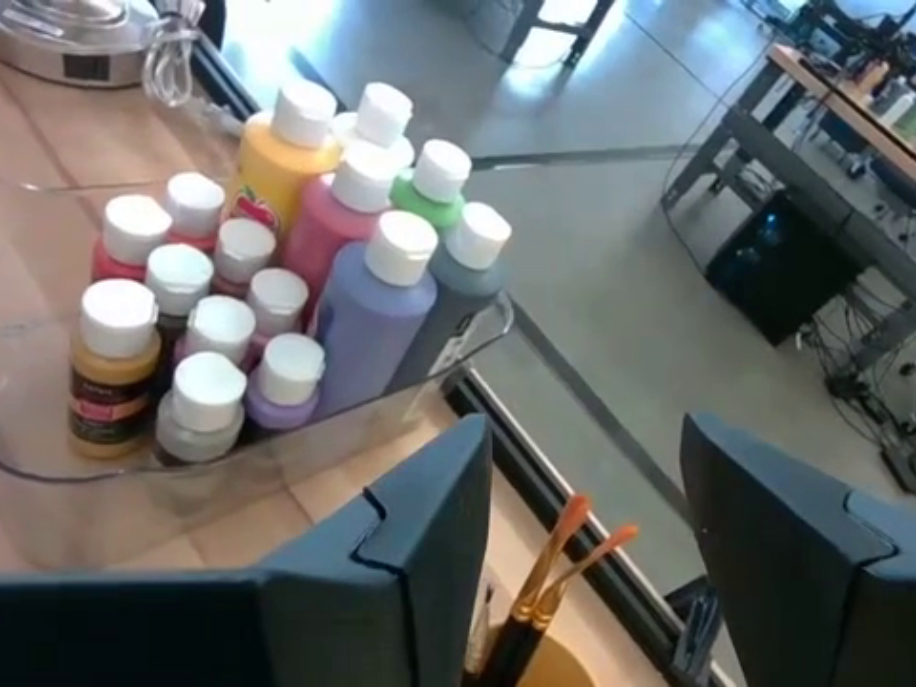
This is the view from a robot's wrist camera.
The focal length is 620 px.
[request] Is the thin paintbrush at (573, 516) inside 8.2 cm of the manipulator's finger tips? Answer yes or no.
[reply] No
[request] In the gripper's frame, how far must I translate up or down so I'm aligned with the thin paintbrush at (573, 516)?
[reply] Down 8.9 cm
